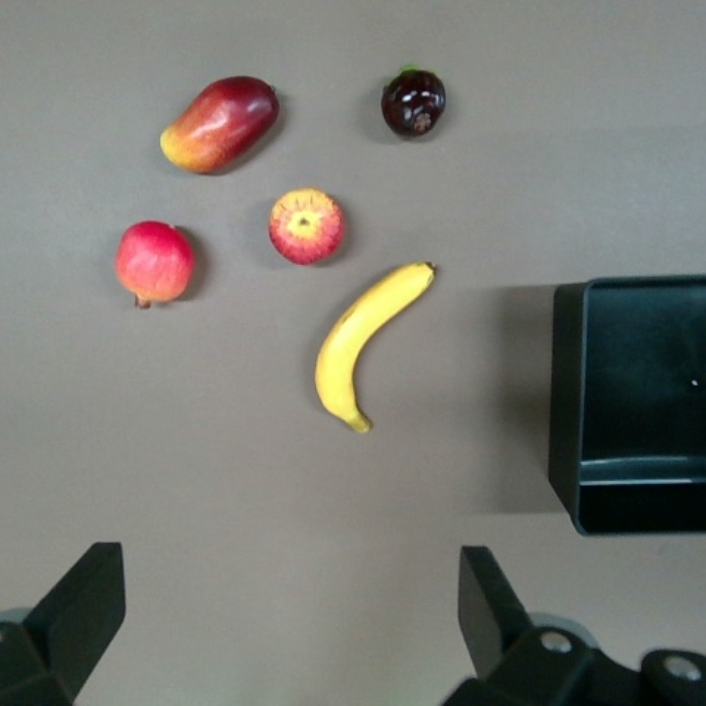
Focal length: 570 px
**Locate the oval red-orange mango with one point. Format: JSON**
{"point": [221, 124]}

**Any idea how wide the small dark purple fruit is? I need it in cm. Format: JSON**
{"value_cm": 5.9}

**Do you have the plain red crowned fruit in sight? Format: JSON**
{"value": true}

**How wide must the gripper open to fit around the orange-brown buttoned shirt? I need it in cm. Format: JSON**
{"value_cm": null}

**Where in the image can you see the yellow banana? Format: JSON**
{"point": [361, 337]}

